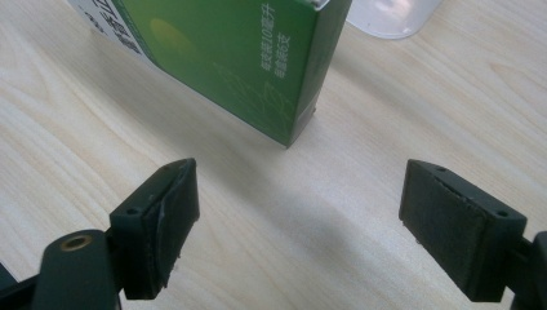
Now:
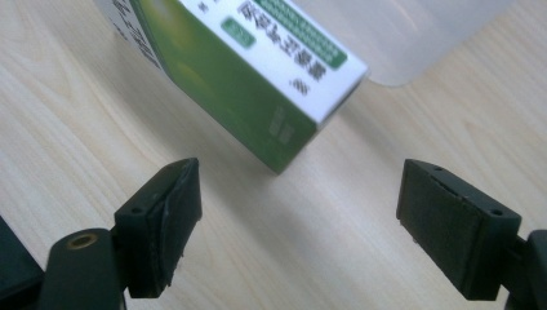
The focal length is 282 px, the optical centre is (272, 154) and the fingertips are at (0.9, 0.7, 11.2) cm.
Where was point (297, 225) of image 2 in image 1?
[318, 201]
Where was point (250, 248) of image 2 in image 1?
[267, 235]
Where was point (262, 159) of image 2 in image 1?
[265, 132]
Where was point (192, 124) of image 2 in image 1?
[183, 108]
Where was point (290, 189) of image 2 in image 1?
[303, 161]
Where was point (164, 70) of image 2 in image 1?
[144, 52]
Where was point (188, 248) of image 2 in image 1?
[194, 244]
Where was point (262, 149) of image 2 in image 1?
[263, 121]
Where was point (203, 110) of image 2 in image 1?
[193, 92]
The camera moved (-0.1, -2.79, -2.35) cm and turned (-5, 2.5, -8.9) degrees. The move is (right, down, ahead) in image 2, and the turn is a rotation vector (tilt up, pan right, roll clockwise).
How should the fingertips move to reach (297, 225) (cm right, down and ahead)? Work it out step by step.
Match in image 1: (318, 201)
Lens distortion: small
With the camera's turn undone = (318, 201) rotated by (5, -2.5, 8.9) degrees = (299, 181)
Disparity in y = 181 - 225 = -44 px
Pixels from centre = 181 - 154 = 27 px
Depth = (focal length * move down - pixels from centre * move ahead) / disparity = (282 * (-2.79) - 27 * (-2.35)) / (-44) = (-786.78 - (-63.45)) / (-44) = -723.33 / (-44) = 16.4 cm
Right of the camera = (x - centre x) * depth / focal length = (297 - 272) * 16.4 / 282 = 1.5 cm
Down from the camera = (y - centre y) * depth / focal length = (225 - 154) * 16.4 / 282 = 4.1 cm
Offset = (right, down, depth) - fingertips = (1.5, 4.1, 16.4) - (0.9, 0.7, 11.2) = (0.6, 3.4, 5.2) cm
Between the fingers? no
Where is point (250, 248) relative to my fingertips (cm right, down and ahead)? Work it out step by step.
Match in image 1: (267, 235)
Lens distortion: small
With the camera's turn undone = (267, 235) rotated by (5, -2.5, 8.9) degrees = (245, 207)
Disparity in y = 207 - 248 = -41 px
Pixels from centre = 207 - 154 = 53 px
Depth = (focal length * move down - pixels from centre * move ahead) / disparity = (282 * (-2.79) - 53 * (-2.35)) / (-41) = (-786.78 - (-124.55)) / (-41) = -662.23 / (-41) = 16.2 cm
Right of the camera = (x - centre x) * depth / focal length = (250 - 272) * 16.2 / 282 = -1.3 cm
Down from the camera = (y - centre y) * depth / focal length = (248 - 154) * 16.2 / 282 = 5.4 cm
Offset = (right, down, depth) - fingertips = (-1.3, 5.4, 16.2) - (0.9, 0.7, 11.2) = (-2.2, 4.7, 5.0) cm
Between the fingers? no
